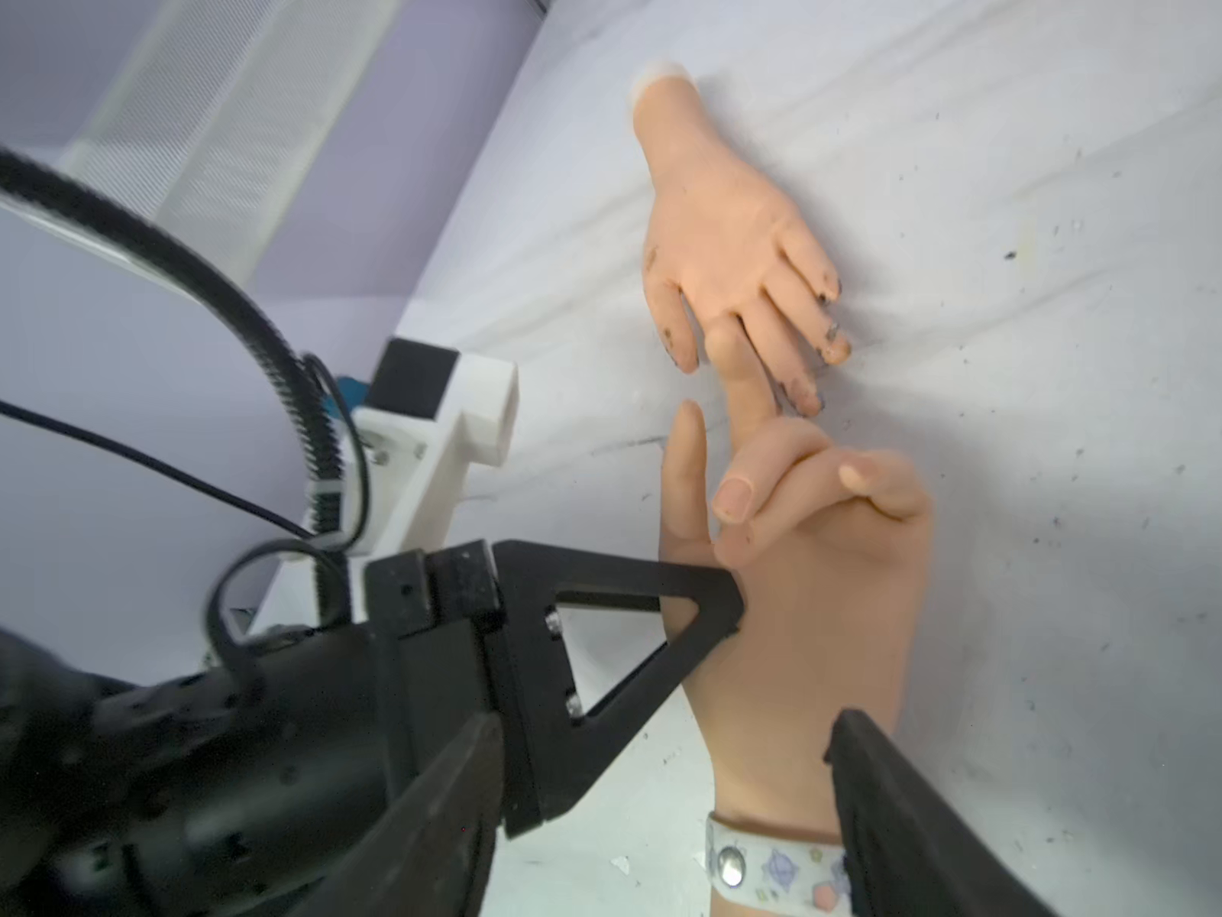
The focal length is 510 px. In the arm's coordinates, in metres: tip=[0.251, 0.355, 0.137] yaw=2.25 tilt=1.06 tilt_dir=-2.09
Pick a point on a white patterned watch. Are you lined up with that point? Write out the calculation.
White patterned watch: at (784, 876)
Spot straight below the gripper: (801, 741)
Offset right in the picture ~ -0.012 m
Offset up in the picture ~ -0.032 m
Picture right, in the arm's axes = (cos(yaw), sin(yaw)) = (cos(2.25), sin(2.25)) = (-0.628, 0.778)
Picture up, in the arm's axes = (-sin(yaw), cos(yaw)) = (-0.778, -0.628)
Move = offset right * picture right + offset up * picture up = -0.012 * (-0.628, 0.778) + (-0.032) * (-0.778, -0.628) = (0.032, 0.011) m
New position = tip + move = (0.251, 0.355) + (0.032, 0.011) = (0.283, 0.366) m
Length of the move = sqrt(0.032**2 + 0.011**2) = 0.034 m
Lined up (within 0.02 m)? 0.034 >= 0.02, so no
